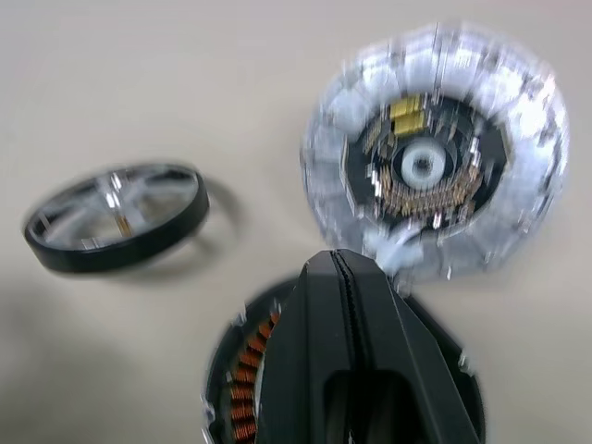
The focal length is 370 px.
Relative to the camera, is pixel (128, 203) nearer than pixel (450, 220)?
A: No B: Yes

A

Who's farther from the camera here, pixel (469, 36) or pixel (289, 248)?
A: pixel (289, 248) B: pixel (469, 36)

A

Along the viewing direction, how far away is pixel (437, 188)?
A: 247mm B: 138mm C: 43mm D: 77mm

B

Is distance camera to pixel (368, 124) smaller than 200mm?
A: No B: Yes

B

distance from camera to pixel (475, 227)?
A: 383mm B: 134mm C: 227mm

B

